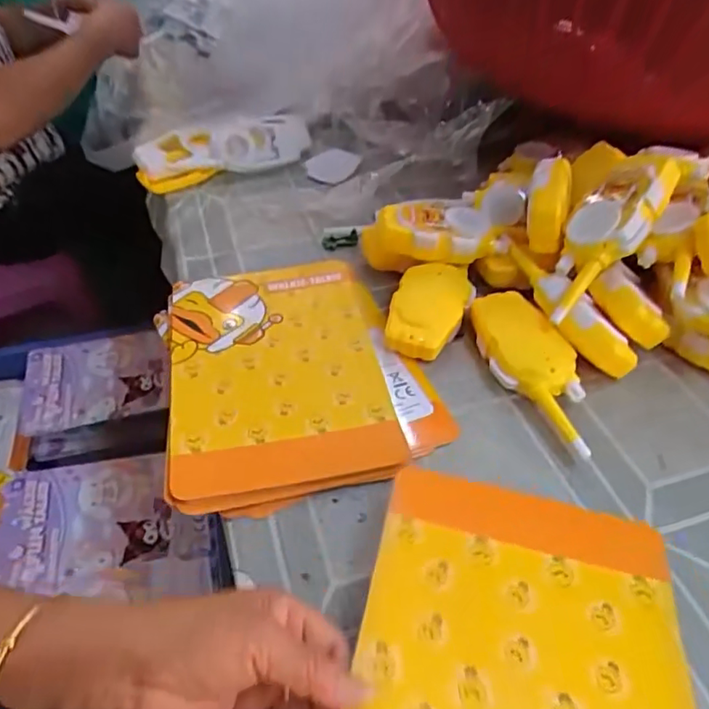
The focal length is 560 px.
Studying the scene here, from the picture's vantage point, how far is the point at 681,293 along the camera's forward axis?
0.43 m

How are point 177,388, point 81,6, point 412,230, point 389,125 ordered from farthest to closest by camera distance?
point 81,6 > point 389,125 > point 412,230 > point 177,388

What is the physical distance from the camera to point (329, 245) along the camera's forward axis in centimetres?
61.1

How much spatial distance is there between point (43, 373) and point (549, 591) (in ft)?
2.66

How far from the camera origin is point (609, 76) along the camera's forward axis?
1.898 feet

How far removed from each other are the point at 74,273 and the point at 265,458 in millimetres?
822

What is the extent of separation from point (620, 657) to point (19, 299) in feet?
3.82

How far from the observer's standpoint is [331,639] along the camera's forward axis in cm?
29.1

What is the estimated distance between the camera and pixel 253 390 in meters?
0.45

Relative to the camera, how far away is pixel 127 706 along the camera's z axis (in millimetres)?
253

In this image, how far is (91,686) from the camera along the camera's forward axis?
253mm

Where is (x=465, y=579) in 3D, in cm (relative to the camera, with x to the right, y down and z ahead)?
(6.4, 13.0, 32.4)

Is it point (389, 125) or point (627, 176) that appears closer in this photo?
point (627, 176)

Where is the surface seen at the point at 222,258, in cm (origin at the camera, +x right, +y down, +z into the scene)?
(-13.8, -10.0, 58.6)

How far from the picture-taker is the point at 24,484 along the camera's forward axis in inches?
28.60

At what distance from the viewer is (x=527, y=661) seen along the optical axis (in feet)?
0.96

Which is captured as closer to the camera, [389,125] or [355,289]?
[355,289]

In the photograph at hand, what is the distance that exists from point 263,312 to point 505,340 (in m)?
0.22

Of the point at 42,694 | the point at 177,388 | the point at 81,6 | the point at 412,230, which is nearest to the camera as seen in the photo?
the point at 42,694

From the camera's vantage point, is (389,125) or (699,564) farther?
(389,125)

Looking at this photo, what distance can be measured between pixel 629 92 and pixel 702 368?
0.30m

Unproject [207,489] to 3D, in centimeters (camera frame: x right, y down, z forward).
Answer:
(-10.1, 9.3, 38.7)

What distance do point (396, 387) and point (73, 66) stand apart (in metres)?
0.83
